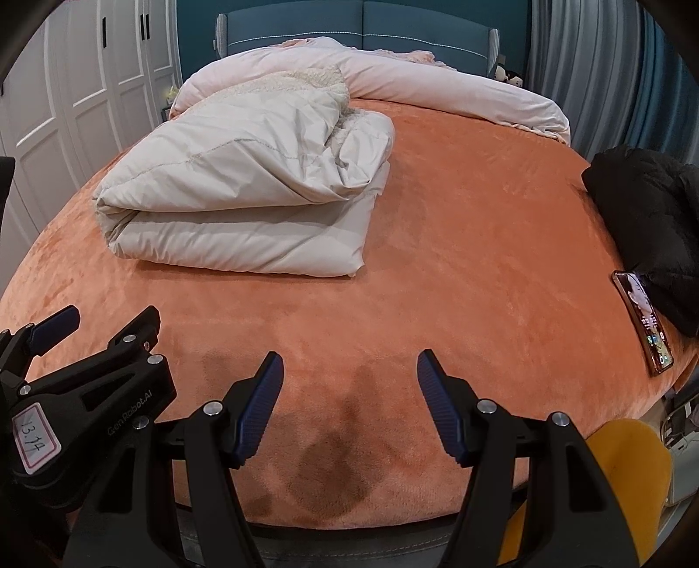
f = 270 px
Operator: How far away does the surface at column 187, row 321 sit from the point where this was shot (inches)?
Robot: Roughly 7.4 in.
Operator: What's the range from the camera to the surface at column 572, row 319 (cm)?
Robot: Its depth is about 19.3 cm.
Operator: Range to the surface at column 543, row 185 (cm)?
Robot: 40.0 cm.
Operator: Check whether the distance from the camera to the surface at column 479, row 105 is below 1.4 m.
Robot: yep
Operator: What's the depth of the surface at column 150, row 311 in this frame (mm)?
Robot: The depth is 127 mm.
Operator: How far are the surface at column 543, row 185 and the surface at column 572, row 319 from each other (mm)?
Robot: ~351 mm
